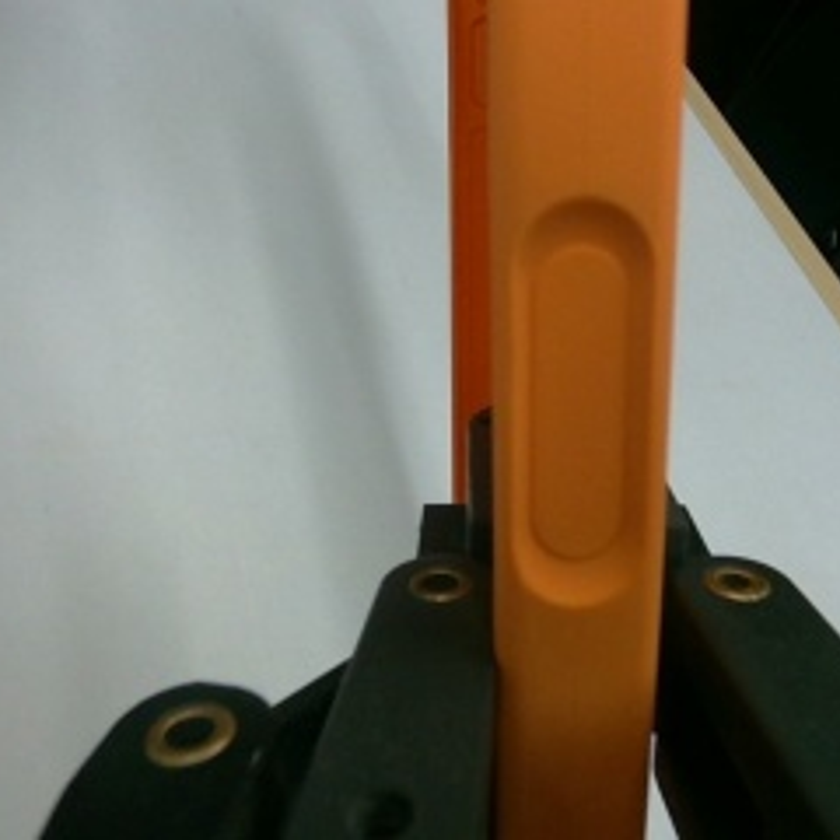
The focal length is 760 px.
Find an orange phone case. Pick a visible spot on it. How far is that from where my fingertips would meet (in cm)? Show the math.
Where the fingertips would meet: at (541, 463), depth ~ 11.2 cm
Orange phone case: at (582, 54), depth ~ 5.0 cm
Forward = object depth - fingertip depth = 5.0 - 11.2 = -6.2 cm
Right of the fingertips ~ -0.2 cm
Down from the fingertips ~ -3.0 cm
Total distance = sqrt(forward**2 + right**2 + down**2) = sqrt((-6.2)**2 + (-0.2)**2 + (-3.0)**2) = 6.9 cm
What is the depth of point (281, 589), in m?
0.184
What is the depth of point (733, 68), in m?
1.519
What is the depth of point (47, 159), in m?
0.224
